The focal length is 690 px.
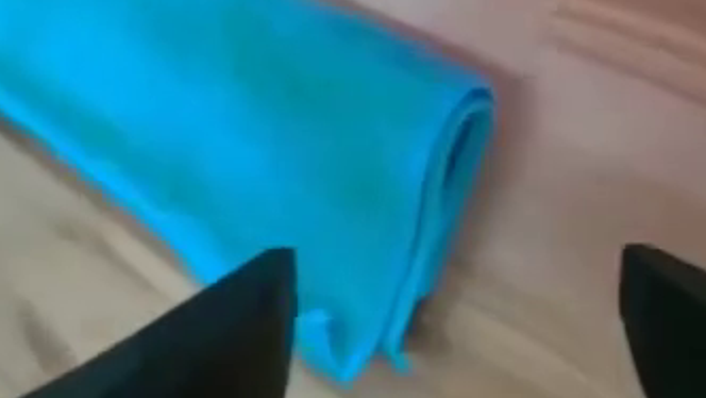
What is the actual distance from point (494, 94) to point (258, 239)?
0.074 m

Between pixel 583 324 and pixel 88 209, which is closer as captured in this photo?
pixel 583 324

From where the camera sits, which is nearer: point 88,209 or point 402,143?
point 402,143

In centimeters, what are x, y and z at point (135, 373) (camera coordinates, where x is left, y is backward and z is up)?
(2.1, -6.8, -1.6)

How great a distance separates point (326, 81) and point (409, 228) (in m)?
0.040

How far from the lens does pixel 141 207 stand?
0.709ft

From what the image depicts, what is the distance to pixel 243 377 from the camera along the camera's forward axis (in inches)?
3.22

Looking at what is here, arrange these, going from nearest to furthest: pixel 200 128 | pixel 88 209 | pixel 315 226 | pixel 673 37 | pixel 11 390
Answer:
pixel 673 37
pixel 315 226
pixel 200 128
pixel 88 209
pixel 11 390

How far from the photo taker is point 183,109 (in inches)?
7.78

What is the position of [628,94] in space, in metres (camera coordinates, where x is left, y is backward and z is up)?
(-0.055, -0.133, 0.021)

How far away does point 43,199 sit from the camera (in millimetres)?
262

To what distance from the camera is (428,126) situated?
5.66 inches

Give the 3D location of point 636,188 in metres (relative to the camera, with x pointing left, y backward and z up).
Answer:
(-0.057, -0.134, 0.002)

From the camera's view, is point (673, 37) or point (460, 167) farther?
point (460, 167)

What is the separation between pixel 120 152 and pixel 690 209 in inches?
6.48

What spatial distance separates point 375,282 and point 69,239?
14.3 cm

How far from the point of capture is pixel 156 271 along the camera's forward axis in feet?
0.745

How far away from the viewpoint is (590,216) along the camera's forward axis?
0.141 m

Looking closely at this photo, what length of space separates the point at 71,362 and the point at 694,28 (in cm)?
23.6

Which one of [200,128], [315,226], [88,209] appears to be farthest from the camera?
[88,209]

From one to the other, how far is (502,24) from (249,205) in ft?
0.268

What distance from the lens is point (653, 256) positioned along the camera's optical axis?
3.87 inches

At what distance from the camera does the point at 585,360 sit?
0.476 feet
